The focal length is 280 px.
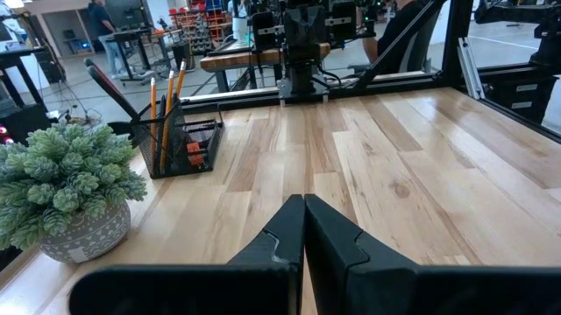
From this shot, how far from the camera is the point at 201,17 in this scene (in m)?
4.171

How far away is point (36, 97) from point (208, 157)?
3.986 meters

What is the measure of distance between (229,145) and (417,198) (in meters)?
0.342

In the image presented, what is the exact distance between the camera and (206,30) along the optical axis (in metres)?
4.255

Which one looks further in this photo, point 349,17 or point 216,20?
point 216,20

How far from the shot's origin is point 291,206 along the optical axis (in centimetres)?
9.3

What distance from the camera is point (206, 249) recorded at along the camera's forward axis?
31.3 centimetres

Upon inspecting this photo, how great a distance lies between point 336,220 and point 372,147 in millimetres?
414

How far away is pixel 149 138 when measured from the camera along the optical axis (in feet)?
1.486

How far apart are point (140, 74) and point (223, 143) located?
14.752ft

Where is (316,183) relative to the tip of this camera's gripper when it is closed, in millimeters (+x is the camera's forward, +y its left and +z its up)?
(291, -37, -15)

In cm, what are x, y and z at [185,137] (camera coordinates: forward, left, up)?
(51.7, 17.7, 4.0)

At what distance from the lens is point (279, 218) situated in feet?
0.270

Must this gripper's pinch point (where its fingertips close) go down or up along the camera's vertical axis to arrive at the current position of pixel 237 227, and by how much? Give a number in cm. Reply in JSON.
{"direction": "down", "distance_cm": 6.3}

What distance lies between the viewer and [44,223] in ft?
0.840

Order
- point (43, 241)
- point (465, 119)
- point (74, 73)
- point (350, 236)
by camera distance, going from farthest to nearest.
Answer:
1. point (74, 73)
2. point (465, 119)
3. point (43, 241)
4. point (350, 236)

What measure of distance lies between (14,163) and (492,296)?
0.356 metres

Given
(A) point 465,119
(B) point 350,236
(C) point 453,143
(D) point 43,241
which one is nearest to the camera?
(B) point 350,236

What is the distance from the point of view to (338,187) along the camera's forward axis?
0.385m

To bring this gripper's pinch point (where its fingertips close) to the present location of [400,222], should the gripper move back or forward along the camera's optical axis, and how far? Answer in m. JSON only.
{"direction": "forward", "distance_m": 0.204}

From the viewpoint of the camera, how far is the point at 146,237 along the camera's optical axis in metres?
0.342

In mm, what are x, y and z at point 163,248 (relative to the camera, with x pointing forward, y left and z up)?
(324, 136, -102)

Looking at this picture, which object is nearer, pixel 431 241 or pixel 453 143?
pixel 431 241

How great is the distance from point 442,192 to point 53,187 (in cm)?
42.5

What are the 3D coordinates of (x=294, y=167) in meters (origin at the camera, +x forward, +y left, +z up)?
(0.447, -0.020, -0.013)

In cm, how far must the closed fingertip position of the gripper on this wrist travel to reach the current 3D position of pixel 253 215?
25.5
